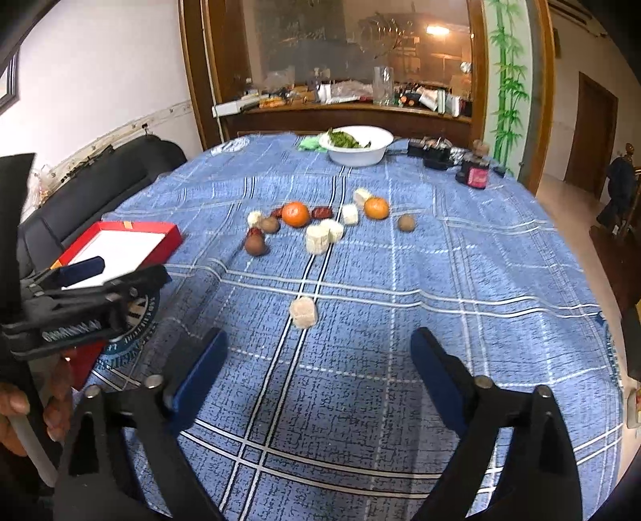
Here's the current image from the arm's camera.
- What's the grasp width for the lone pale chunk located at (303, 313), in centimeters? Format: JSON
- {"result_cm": 2.2}
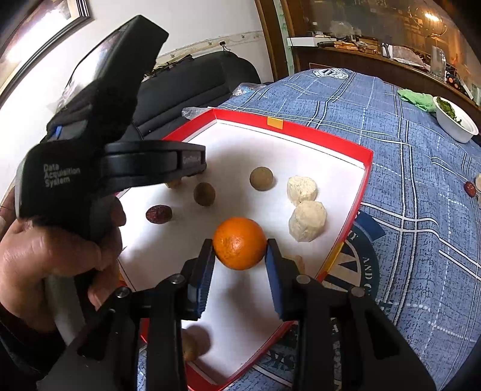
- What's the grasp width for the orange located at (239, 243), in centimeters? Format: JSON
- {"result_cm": 3.0}
